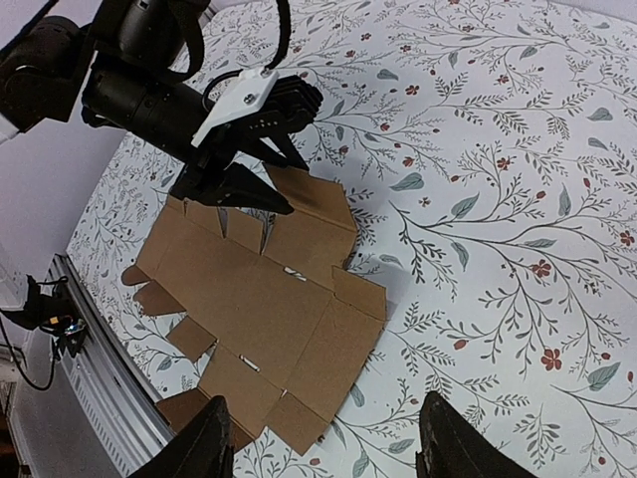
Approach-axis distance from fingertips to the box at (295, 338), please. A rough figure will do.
7 in
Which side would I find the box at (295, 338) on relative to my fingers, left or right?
left
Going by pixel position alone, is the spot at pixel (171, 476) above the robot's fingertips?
no
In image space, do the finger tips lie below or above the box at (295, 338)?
below
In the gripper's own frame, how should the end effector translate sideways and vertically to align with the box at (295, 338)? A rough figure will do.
1 in to the left, 5 in down
